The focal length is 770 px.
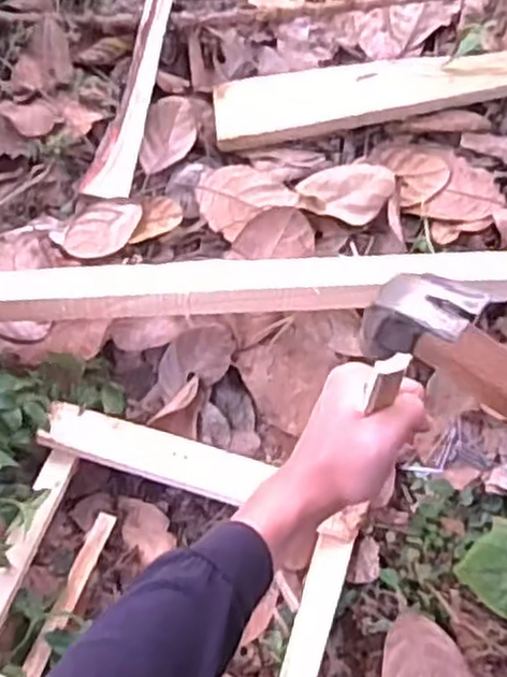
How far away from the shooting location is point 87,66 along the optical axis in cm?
79.3

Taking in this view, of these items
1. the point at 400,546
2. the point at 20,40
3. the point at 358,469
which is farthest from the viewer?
the point at 20,40

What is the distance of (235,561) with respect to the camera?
0.440 m

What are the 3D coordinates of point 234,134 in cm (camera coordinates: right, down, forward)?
(-2.0, -20.8, 78.5)

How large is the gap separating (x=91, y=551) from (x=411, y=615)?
26.7cm

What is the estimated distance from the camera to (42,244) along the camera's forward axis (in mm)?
736

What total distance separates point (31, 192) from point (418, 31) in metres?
0.447

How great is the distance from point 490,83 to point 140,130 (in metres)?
0.353

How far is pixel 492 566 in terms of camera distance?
2.102ft

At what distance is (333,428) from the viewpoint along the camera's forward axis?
1.589 ft

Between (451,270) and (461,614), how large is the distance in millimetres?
288

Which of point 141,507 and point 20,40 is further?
point 20,40

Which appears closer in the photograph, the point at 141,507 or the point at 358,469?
the point at 358,469

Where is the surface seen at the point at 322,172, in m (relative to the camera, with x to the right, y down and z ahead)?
(0.069, -0.166, 0.772)

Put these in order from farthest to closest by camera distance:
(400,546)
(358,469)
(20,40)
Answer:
(20,40) → (400,546) → (358,469)

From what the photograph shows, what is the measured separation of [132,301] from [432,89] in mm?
375

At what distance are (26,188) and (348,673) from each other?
1.724 ft

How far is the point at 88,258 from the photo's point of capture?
0.737 meters

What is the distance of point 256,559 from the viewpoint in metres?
0.454

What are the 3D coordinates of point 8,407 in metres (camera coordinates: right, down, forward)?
(-0.201, 0.056, 0.631)

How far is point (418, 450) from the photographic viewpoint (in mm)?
684

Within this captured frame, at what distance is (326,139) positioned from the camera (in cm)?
80.7
